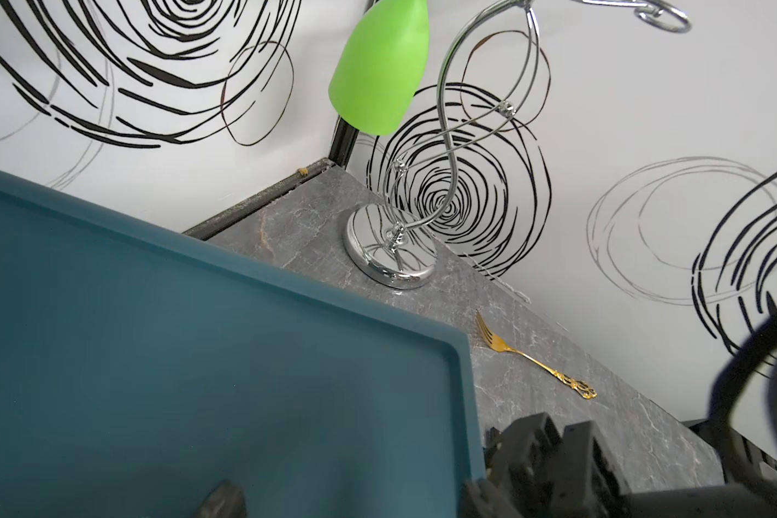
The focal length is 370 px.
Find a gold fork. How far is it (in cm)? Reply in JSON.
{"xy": [494, 341], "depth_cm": 50.2}
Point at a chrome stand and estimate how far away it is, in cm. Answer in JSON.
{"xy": [389, 241], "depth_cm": 52.6}
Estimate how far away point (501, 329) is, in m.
0.526
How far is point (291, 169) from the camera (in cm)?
59.8
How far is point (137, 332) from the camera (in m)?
0.125
